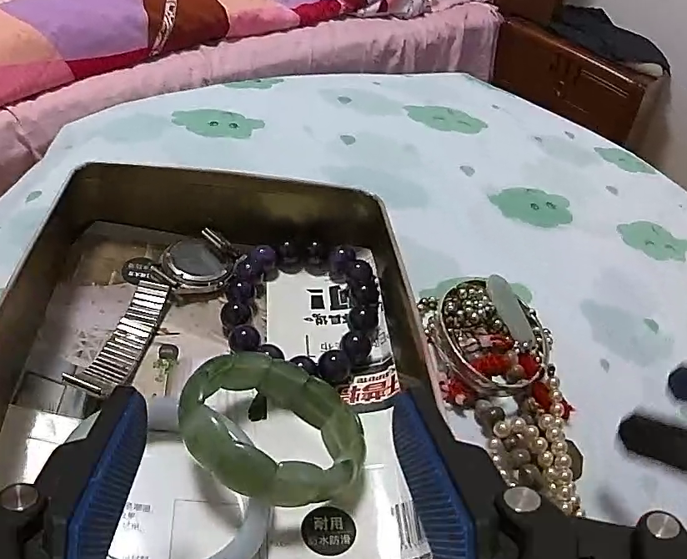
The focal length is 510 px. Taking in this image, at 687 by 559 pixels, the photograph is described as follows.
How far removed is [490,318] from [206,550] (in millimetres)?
165

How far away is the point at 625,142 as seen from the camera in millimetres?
1391

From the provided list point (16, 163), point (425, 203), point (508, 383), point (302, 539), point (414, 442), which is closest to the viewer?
point (414, 442)

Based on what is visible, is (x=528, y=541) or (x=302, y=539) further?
(x=302, y=539)

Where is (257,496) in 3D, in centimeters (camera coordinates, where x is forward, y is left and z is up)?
(14.2, 2.4, -6.5)

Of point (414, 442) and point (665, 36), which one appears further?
point (665, 36)

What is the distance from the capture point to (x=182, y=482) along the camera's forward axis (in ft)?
0.532

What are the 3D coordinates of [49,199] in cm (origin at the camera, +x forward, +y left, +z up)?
(26.2, 17.0, 4.6)

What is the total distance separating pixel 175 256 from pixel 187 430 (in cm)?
11.1

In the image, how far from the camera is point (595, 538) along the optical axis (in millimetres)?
74

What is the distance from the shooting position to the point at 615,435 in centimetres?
21.5

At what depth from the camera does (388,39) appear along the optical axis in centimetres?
117.6

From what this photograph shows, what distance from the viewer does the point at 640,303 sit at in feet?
0.948

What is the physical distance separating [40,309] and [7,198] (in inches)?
5.59

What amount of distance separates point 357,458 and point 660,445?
114mm

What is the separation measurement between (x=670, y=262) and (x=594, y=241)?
0.228ft

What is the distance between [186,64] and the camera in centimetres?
83.6

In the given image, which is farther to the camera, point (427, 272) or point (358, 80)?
point (358, 80)

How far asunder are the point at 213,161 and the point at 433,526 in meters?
0.277

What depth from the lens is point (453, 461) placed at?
3.60 inches

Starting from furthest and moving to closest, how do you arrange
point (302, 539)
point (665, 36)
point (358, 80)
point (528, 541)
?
1. point (665, 36)
2. point (358, 80)
3. point (302, 539)
4. point (528, 541)

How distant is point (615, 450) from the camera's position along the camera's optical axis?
8.23 inches

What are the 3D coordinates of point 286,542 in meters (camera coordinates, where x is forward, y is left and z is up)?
(0.155, 0.016, -0.088)
